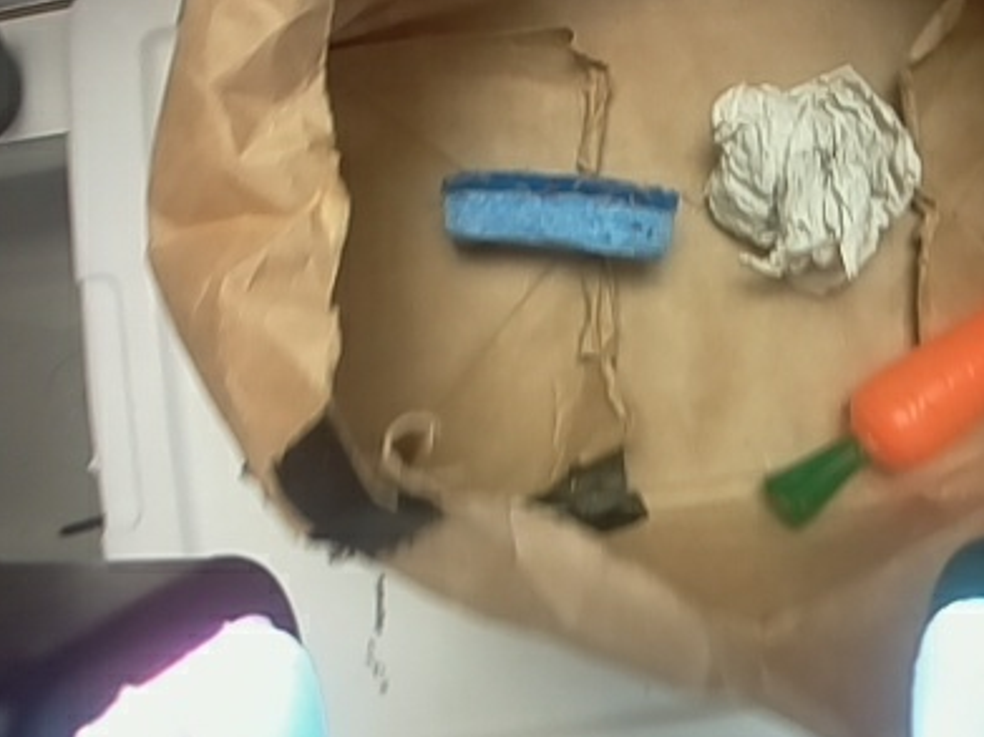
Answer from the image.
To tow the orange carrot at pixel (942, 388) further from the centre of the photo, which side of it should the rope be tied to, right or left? Right.
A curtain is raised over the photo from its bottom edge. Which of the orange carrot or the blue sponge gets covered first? The orange carrot.
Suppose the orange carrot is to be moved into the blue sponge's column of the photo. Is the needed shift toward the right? No.
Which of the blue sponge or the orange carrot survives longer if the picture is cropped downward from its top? The orange carrot.
